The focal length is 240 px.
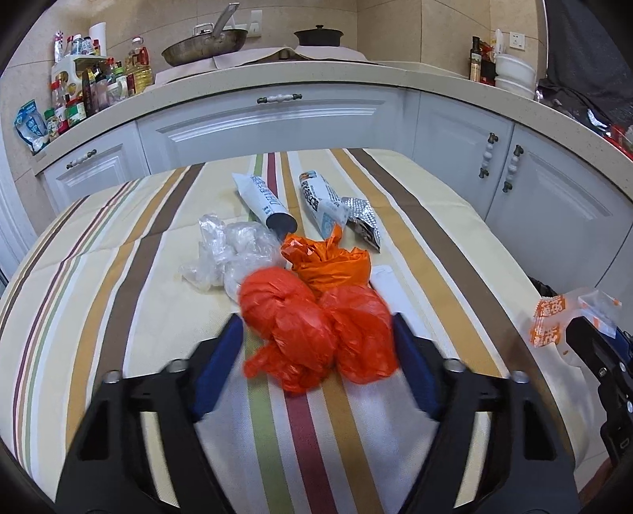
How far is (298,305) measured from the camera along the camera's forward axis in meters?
0.110

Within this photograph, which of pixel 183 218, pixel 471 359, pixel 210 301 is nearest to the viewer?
pixel 471 359

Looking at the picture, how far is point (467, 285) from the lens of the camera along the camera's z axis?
0.169 meters

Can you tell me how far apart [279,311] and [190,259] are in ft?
0.428

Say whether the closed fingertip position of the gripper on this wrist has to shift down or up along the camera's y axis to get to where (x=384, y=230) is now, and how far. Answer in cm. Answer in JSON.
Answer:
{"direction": "up", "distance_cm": 5.9}

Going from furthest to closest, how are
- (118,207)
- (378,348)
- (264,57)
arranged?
(264,57)
(118,207)
(378,348)

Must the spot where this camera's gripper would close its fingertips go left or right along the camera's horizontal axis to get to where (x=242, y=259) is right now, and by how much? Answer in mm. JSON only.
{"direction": "left", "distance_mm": 51}

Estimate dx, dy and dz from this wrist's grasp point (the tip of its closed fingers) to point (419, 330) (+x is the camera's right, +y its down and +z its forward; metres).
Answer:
(0.065, 0.013, 0.012)

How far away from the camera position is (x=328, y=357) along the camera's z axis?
103mm

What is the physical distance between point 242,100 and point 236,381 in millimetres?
623

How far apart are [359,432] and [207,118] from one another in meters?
0.674

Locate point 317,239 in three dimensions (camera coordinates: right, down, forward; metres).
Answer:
(0.000, -0.015, 0.212)

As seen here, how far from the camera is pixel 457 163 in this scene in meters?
0.552

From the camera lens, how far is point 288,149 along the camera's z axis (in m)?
0.641

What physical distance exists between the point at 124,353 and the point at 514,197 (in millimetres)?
684

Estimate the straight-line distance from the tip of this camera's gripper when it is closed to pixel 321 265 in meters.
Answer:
0.032

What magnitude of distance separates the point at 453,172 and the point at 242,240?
636 mm

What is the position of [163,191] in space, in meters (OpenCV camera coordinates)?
(-0.232, -0.096, 0.306)

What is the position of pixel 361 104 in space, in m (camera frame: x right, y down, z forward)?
(0.128, -0.450, 0.620)

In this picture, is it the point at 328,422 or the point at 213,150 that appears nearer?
the point at 328,422

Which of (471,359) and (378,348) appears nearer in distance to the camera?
(378,348)

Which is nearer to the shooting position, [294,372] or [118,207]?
[294,372]

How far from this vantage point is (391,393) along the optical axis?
0.114 m

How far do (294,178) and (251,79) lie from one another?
39.0cm

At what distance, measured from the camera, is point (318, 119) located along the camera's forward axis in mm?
611

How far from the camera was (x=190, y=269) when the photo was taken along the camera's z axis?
7.00 inches

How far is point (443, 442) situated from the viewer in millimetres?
42
